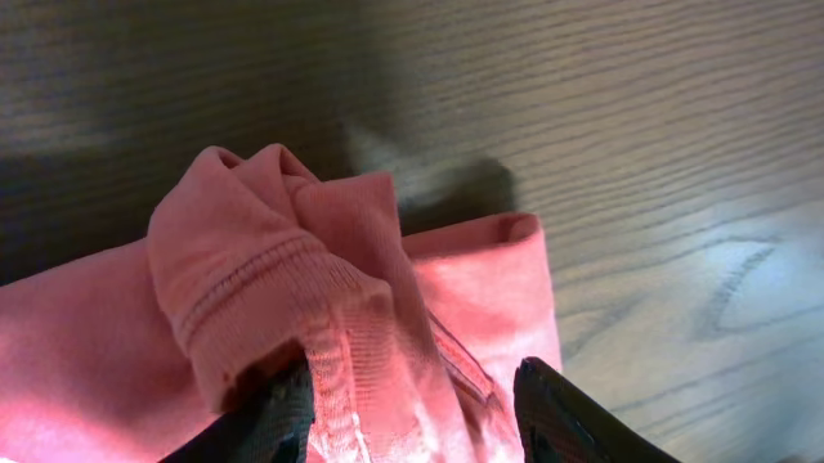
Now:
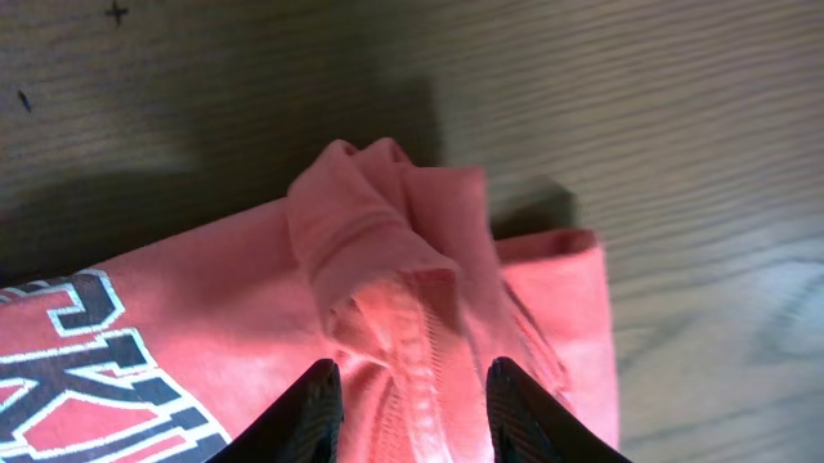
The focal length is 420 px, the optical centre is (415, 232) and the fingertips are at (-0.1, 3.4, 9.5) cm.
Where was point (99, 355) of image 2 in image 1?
out of view
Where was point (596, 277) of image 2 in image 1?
[540, 264]
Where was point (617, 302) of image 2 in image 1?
[562, 288]
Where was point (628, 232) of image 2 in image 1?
[577, 216]
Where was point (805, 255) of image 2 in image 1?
[744, 234]
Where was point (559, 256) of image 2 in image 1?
[501, 245]
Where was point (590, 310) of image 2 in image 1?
[534, 299]
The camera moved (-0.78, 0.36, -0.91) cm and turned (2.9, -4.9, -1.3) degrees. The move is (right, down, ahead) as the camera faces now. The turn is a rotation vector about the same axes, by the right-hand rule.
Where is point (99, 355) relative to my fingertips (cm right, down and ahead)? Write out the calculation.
In image 1: out of view, so can't triangulate
Depth ≈ 12.6 cm
Right of the camera ≈ -9.6 cm
Down from the camera ≈ 3.8 cm
From the fingertips = (right, down, depth) - fingertips = (-9.6, 3.8, 12.6) - (-0.1, 3.4, 9.5) = (-9.5, 0.4, 3.1) cm
If I closed now, would that point be between the fingertips? no
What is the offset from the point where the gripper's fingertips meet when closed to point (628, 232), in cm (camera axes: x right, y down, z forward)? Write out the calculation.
In image 1: (577, 216)
Lens distortion: small
With the camera's turn undone = (577, 216) rotated by (-2.9, 4.9, 1.3) degrees = (620, 241)
Disparity in y = 241 - 232 = 9 px, too small to triangulate
Depth ≈ 17.5 cm
Right of the camera = (x - centre x) · depth / focal length = (628 - 415) · 17.5 / 420 = 8.9 cm
Down from the camera = (y - centre y) · depth / focal length = (232 - 232) · 17.5 / 420 = 0.0 cm
From the fingertips = (right, down, depth) - fingertips = (8.9, 0.0, 17.5) - (-0.1, 3.4, 9.5) = (9.0, -3.4, 8.0) cm
If I closed now, would that point be between the fingertips? no
